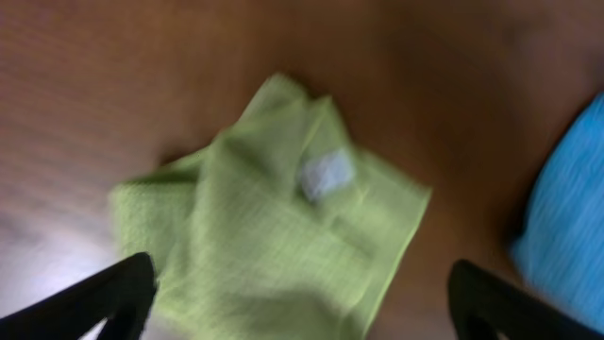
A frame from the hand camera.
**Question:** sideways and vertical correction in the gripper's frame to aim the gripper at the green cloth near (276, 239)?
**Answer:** Left 16 mm; down 58 mm.

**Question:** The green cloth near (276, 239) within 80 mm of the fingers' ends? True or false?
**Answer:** False.

